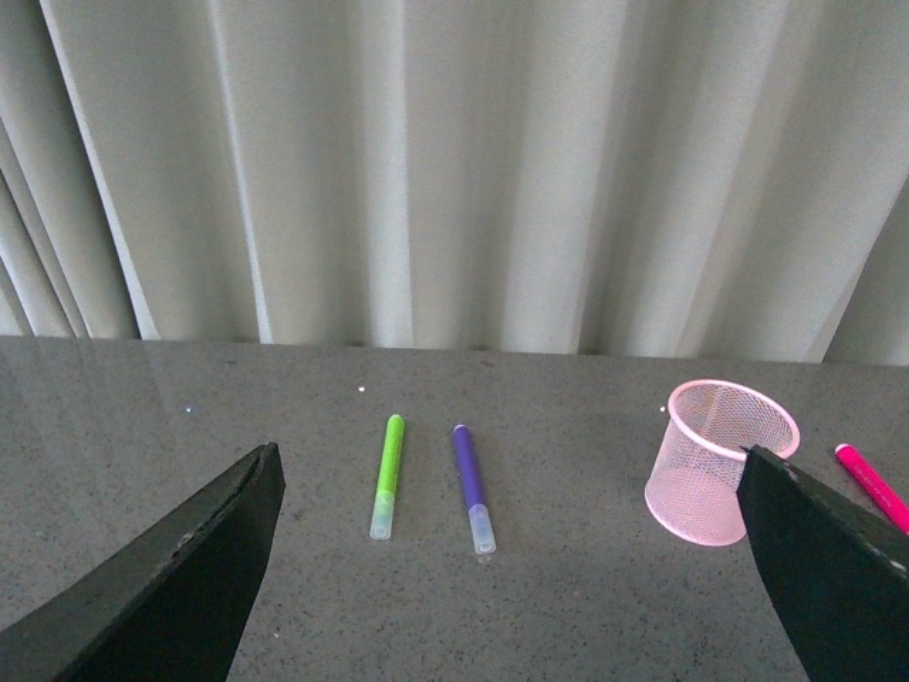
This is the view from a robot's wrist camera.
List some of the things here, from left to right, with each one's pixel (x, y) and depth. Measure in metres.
1. green marker: [387, 483], 0.457 m
2. purple marker: [483, 537], 0.420 m
3. pink mesh pen holder: [696, 475], 0.402 m
4. gray curtain: [723, 178], 0.537 m
5. pink marker: [848, 456], 0.513 m

